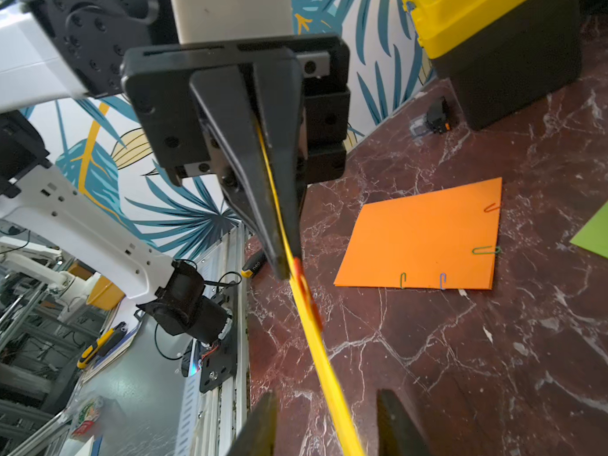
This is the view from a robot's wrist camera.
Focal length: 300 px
How far should you strafe to line up with the orange document @ (422, 242) in centimetres? Digits only. Use signs: + is right. -> +12.4
The orange document @ (422, 242): still ahead of the fingertips after they advance 10 cm in the direction they face? -> Yes
